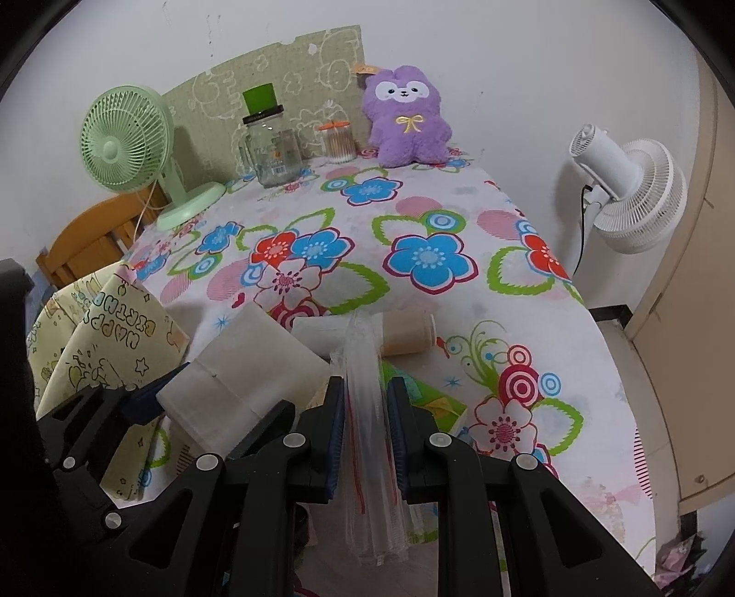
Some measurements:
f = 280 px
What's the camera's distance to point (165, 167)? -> Relative to the camera, point (165, 167) sits at a depth of 390 millimeters.
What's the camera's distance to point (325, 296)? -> Relative to the camera, point (325, 296) sits at a depth of 225 millimeters.
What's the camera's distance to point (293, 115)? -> Relative to the camera, point (293, 115) sits at a depth of 454 millimeters.
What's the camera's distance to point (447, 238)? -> Relative to the camera, point (447, 238) sits at a depth of 254 millimeters.
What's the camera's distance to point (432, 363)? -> Relative to the camera, point (432, 363) sits at a depth of 169 millimeters.
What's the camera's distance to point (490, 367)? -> Relative to the camera, point (490, 367) sits at a depth of 160 millimeters.
